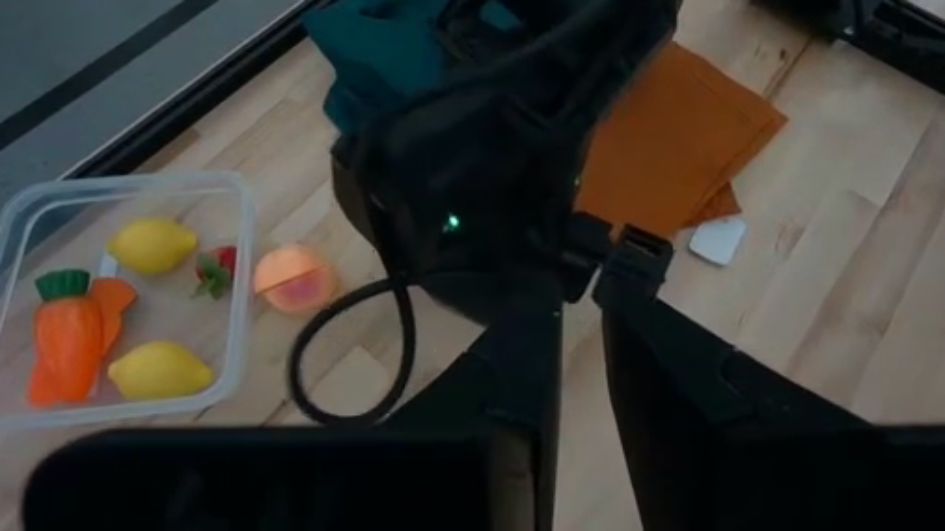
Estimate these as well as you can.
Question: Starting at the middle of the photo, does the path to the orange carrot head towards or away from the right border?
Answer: away from

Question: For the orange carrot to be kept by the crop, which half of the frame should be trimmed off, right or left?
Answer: right

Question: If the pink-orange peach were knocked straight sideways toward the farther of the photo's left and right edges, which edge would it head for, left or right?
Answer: right

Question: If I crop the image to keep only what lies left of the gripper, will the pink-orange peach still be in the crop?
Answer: yes

